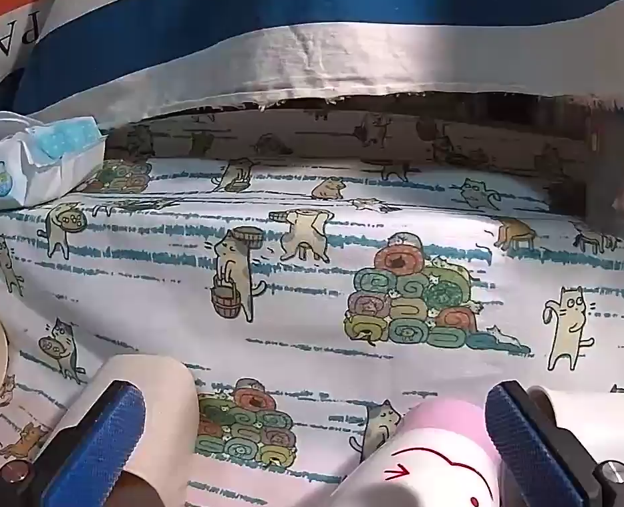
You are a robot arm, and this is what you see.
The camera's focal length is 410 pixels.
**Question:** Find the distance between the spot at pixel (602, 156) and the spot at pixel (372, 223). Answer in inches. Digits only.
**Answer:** 6.1

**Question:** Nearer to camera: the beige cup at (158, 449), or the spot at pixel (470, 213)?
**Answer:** beige cup at (158, 449)

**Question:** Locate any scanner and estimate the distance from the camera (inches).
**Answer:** Scanner not visible.

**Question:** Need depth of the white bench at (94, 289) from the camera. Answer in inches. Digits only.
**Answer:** Not in frame.

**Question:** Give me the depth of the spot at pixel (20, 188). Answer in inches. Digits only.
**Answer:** 9.5

